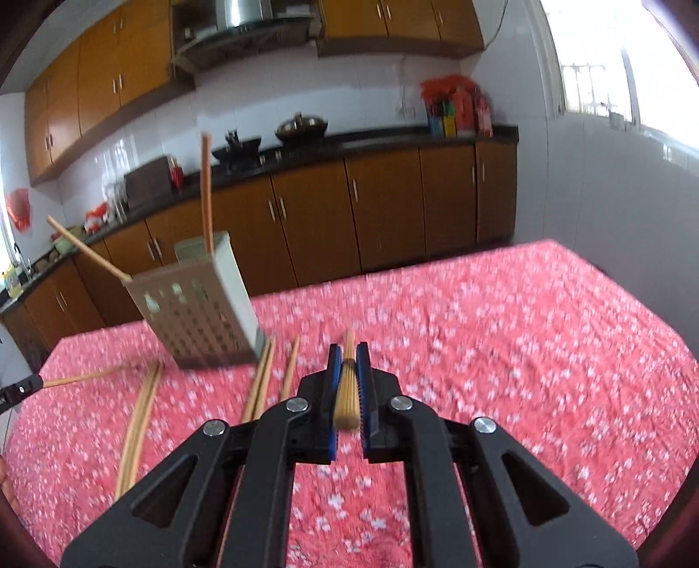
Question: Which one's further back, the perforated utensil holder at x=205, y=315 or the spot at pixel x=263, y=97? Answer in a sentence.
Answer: I'd go with the spot at pixel x=263, y=97.

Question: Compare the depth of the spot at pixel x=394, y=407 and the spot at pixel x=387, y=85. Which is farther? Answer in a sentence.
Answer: I'd go with the spot at pixel x=387, y=85.

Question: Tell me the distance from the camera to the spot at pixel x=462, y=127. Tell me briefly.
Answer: About 1.41 m.

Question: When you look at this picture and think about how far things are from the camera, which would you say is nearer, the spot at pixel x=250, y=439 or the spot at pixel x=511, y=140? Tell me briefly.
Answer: the spot at pixel x=250, y=439

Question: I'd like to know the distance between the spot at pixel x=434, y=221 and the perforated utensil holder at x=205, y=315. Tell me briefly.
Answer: Best guess: 1.44 m.

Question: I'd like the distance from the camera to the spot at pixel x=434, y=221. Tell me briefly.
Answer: 1.47 m or so.

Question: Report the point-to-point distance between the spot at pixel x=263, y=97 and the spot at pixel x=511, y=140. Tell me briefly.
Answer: Just about 1.61 m.

